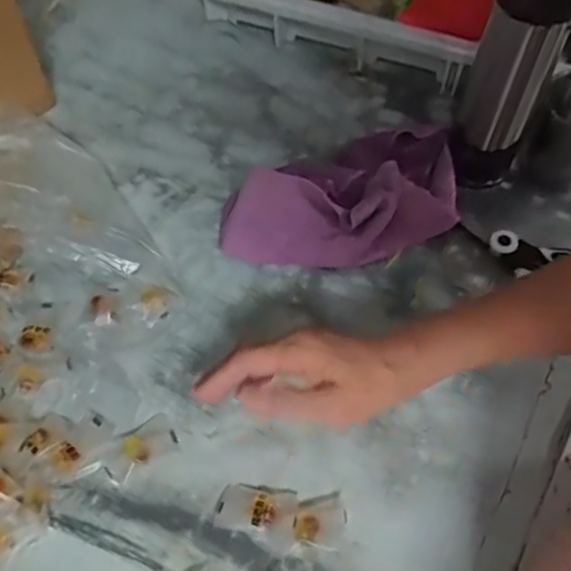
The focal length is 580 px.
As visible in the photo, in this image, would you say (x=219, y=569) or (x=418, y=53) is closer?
(x=219, y=569)

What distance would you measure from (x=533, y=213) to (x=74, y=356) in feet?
1.45

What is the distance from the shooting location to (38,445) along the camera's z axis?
427 millimetres

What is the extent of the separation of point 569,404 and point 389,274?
0.18 meters

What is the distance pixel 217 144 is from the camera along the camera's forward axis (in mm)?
623

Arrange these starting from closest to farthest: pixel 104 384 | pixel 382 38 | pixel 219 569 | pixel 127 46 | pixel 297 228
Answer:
pixel 219 569
pixel 104 384
pixel 297 228
pixel 382 38
pixel 127 46

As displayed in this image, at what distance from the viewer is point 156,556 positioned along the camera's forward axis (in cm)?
40.0

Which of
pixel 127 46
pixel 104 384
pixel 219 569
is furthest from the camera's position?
pixel 127 46

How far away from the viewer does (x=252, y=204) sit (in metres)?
0.54

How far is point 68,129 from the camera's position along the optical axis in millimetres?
629

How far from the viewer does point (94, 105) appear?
0.66 meters

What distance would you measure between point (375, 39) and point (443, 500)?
1.586 feet

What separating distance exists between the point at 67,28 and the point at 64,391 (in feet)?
1.61

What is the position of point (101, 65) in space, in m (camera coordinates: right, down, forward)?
(-0.221, -0.264, 0.702)

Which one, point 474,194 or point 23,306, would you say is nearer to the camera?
point 23,306

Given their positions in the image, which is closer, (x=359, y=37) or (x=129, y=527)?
(x=129, y=527)

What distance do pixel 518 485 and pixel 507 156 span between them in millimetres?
306

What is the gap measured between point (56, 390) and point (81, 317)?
0.214 feet

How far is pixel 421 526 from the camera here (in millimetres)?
410

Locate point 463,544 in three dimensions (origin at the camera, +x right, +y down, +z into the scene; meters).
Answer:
(0.125, 0.182, 0.404)

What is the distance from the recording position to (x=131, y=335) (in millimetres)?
493

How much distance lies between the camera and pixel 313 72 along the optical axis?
68.6cm

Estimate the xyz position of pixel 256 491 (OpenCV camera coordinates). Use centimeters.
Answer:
(-2.1, 15.1, 42.3)
